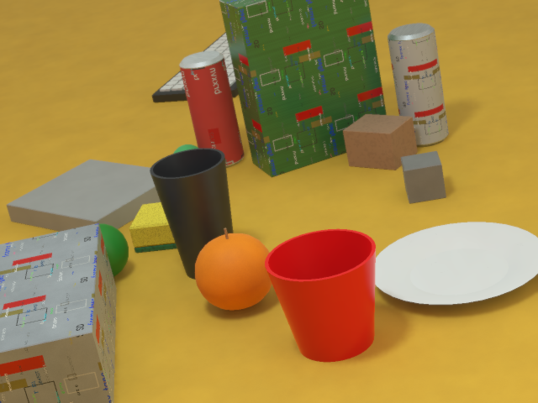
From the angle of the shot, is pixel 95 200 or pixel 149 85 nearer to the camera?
pixel 95 200

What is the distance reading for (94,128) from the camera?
1649 mm

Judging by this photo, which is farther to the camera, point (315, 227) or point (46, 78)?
point (46, 78)

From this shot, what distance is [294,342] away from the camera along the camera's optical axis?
100.4 cm

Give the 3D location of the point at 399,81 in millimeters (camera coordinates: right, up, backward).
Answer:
(147, 135, -1330)

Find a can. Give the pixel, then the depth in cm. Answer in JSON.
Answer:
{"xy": [212, 104], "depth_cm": 137.5}

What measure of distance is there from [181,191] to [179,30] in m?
1.01

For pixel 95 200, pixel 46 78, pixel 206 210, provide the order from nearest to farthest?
1. pixel 206 210
2. pixel 95 200
3. pixel 46 78

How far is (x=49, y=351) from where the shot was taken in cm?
93.4

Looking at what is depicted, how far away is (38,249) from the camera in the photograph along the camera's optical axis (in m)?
1.10

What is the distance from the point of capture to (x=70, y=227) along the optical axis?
4.299ft

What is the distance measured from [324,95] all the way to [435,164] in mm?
199

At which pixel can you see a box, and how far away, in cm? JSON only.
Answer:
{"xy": [87, 197], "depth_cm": 134.4}

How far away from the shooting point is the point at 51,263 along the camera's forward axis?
3.504ft

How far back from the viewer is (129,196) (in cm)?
132.4

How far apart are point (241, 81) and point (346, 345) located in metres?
0.47

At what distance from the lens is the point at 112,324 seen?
106.8 cm

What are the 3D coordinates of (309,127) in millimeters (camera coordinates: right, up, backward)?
(47, 85, -1354)

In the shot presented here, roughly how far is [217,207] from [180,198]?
0.04 metres
